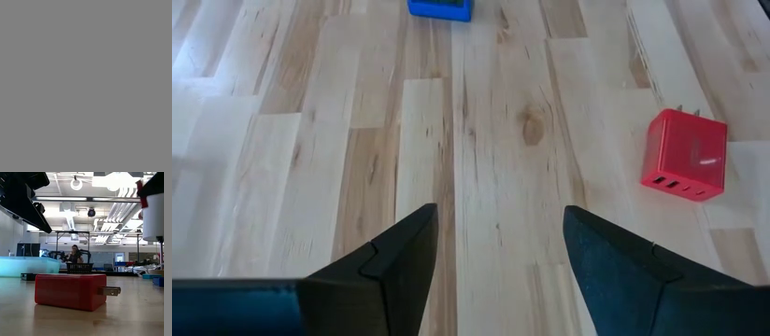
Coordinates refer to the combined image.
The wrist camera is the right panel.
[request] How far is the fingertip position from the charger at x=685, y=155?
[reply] About 176 mm.
